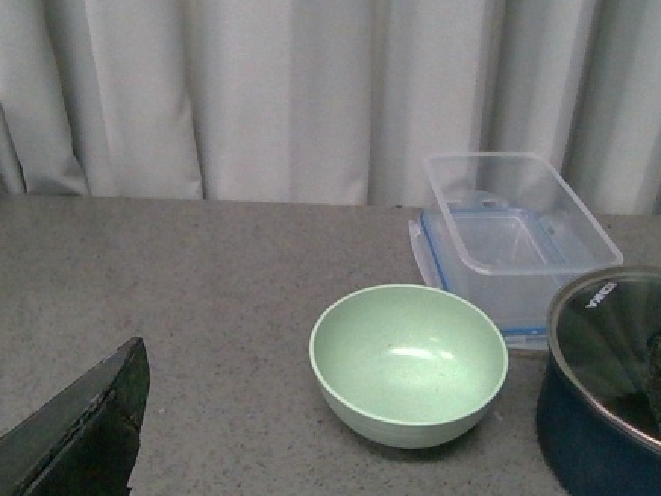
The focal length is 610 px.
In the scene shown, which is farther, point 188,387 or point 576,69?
point 576,69

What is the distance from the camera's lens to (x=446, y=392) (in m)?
0.45

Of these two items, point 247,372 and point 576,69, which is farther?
point 576,69

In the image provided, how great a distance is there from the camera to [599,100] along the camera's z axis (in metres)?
0.66

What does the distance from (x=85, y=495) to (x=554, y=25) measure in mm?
635

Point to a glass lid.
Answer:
[611,346]

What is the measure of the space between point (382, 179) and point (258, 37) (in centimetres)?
21.6

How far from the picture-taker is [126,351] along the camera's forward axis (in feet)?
0.32

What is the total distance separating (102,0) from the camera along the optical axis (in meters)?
0.57

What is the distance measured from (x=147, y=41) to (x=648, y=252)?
1.855 ft

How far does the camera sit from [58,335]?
0.52 meters

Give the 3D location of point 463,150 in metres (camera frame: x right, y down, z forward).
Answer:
(0.147, -0.108, 0.663)

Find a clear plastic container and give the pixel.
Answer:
(508, 235)

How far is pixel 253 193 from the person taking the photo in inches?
27.89

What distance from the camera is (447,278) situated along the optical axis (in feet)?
1.77

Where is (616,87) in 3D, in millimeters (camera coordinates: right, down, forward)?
(312, -175, 644)

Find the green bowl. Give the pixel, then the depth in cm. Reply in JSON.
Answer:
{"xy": [410, 364], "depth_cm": 47.7}

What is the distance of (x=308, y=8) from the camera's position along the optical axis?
22.68 inches

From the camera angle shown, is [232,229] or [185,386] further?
[232,229]

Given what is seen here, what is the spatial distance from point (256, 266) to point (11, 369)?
0.23 metres
